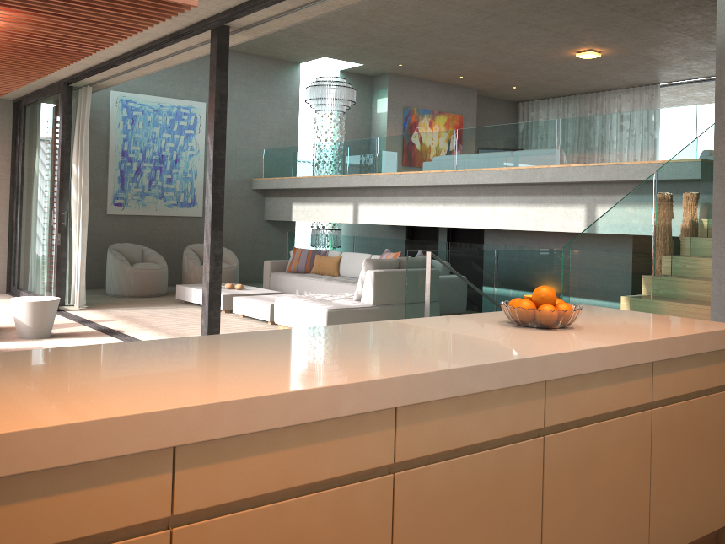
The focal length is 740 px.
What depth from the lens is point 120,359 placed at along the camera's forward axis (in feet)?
6.68

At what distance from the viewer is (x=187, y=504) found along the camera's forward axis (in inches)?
63.8

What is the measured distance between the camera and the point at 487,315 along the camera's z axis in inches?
126

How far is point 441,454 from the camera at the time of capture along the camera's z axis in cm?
212

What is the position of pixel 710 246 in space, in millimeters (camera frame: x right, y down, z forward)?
(3165, -234, 6817)

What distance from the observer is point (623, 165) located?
25.7 ft

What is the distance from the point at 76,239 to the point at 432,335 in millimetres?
8390

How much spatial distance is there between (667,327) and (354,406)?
5.55ft

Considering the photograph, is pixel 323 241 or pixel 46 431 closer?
pixel 46 431

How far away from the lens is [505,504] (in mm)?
2267

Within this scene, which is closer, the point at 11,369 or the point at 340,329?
the point at 11,369

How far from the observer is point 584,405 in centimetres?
249

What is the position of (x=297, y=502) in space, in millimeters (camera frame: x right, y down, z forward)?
(-153, 535, 1797)

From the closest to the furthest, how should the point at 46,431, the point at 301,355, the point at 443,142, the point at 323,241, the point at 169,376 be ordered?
the point at 46,431 < the point at 169,376 < the point at 301,355 < the point at 443,142 < the point at 323,241

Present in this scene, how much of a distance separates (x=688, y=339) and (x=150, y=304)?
8664mm

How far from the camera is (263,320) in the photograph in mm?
8936

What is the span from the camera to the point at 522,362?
7.37ft

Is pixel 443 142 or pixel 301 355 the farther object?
pixel 443 142

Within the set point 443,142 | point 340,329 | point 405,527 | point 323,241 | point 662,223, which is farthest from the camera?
point 323,241

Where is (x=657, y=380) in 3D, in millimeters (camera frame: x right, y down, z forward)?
(1072, 391, 2760)

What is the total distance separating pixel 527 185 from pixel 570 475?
7.11 metres

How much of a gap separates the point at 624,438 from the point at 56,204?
8430 mm

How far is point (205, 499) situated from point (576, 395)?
131 cm
